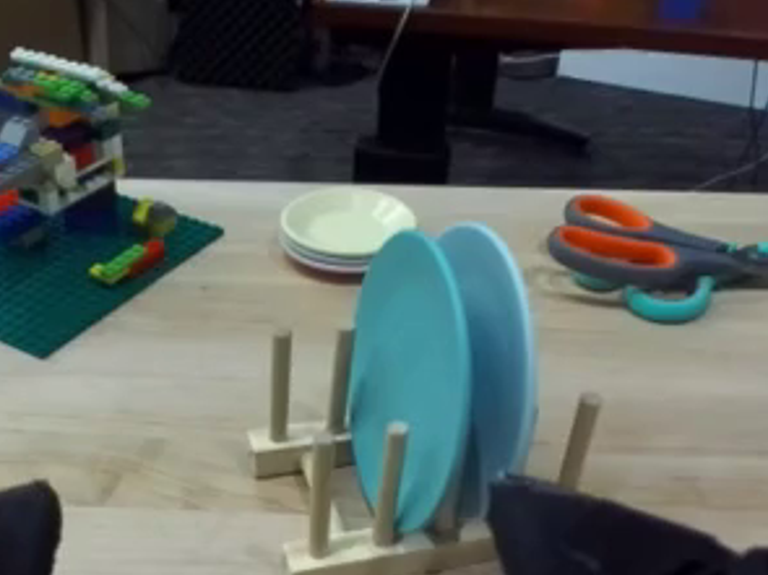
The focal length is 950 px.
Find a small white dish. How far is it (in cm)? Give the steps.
Pixel: (342, 222)
Endpoints: (282, 222), (415, 222)
Size in the image = 415 - 282 = 133 px
True size ≈ 7.8 cm
Depth = focal length · true size / size in the image = 950 · 7.8 / 133 = 55.7 cm
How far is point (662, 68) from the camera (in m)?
2.86
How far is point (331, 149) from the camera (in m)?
2.76
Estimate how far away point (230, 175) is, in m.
2.62
